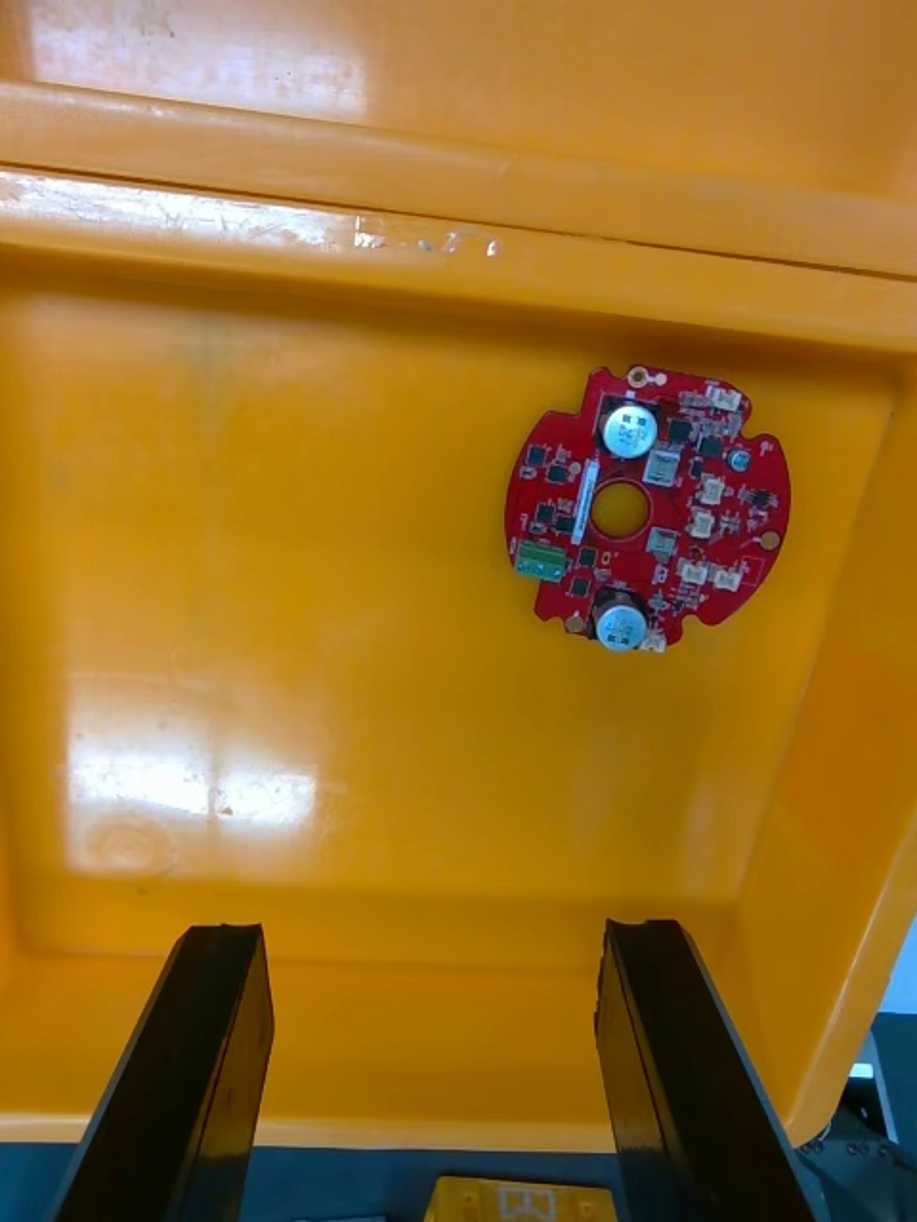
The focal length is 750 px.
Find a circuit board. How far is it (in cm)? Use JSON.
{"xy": [715, 510], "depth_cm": 24.2}
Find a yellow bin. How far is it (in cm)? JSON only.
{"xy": [272, 363], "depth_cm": 23.2}
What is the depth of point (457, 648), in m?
0.270
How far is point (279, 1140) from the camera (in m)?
0.267
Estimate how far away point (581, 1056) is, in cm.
29.6
